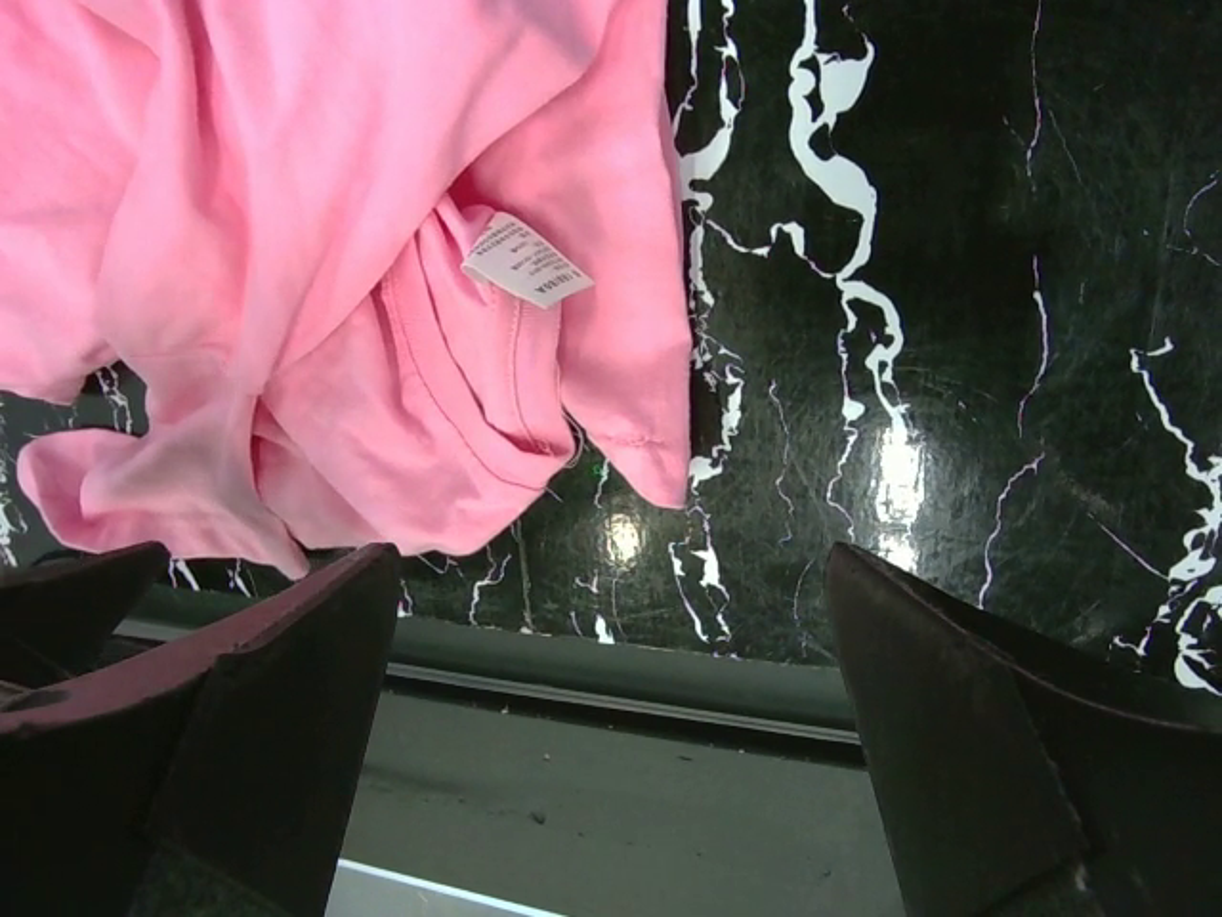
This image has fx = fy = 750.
how long is the white size label at (x=510, y=256) actually, not in the image
31 millimeters, roughly.
Quick one: depth of the pink cloth at (x=252, y=186)?
243 millimeters.
distance camera the white size label at (x=510, y=256)
224 millimeters from the camera.
